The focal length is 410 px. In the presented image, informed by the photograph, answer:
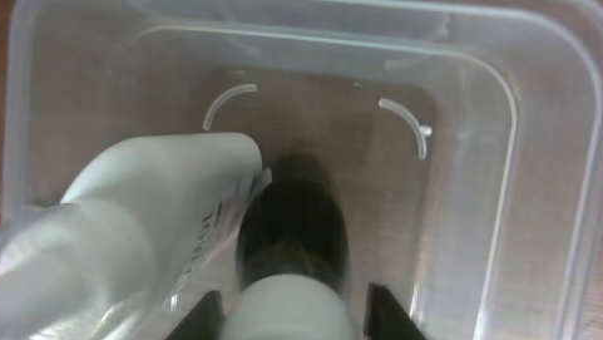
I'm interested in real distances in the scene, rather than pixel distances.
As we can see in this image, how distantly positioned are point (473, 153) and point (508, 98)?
27 mm

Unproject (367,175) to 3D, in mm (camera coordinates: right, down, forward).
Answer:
(30, 2, 185)

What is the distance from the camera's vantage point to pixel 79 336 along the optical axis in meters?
0.075

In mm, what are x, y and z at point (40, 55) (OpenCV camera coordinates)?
(-131, -58, 195)

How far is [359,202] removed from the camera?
18.7 cm

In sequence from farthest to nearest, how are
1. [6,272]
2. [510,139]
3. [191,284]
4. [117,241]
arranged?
[191,284] → [510,139] → [117,241] → [6,272]

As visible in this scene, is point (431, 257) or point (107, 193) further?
point (431, 257)

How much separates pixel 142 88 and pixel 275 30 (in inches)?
2.75

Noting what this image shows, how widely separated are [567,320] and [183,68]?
0.205m

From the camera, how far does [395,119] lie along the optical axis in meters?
0.181

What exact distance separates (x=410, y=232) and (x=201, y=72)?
0.397 ft

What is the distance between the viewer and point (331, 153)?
0.185m

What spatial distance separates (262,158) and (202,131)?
0.032 metres

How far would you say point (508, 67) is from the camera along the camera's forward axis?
6.86 inches

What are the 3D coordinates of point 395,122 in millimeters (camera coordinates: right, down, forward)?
(41, -21, 181)

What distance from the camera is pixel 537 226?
18.0cm

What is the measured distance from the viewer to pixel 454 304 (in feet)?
0.614

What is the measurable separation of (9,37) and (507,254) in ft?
0.854

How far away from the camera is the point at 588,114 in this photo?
0.568ft

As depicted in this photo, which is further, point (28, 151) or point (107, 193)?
point (28, 151)

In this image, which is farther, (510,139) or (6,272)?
(510,139)

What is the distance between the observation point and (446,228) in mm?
184

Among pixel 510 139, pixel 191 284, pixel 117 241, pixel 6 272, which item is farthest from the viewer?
pixel 191 284
